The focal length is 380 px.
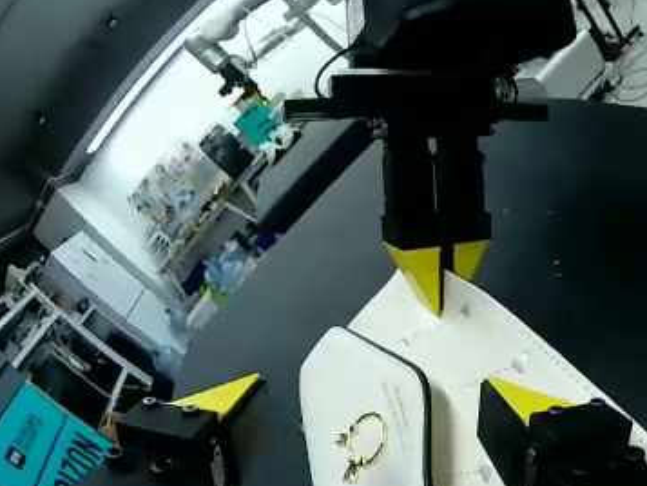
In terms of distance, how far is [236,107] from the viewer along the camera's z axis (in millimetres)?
4503

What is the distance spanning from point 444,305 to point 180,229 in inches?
196.71

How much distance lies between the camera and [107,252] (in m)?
4.291

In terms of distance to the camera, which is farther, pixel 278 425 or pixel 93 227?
pixel 93 227

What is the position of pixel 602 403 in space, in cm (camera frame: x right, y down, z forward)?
(6.5, 3.9, 6.7)

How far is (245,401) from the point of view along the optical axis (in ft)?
0.319

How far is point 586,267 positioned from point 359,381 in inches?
5.67

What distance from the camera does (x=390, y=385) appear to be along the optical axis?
0.168 meters

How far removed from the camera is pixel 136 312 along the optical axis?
3898 millimetres

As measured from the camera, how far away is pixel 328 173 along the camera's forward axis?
112.0cm

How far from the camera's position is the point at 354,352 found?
21.1cm

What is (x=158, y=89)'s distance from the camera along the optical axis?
169.68 inches

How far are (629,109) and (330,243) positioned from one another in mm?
405

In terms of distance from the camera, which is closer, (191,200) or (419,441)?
(419,441)

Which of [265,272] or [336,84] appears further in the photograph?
[265,272]

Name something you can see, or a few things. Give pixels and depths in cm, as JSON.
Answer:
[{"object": "single gold clasp", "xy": [365, 443], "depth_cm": 15.8}]

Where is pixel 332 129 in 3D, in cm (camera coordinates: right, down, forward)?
(2.6, -38.9, 128.4)

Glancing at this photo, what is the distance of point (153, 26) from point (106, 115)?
1.227 meters
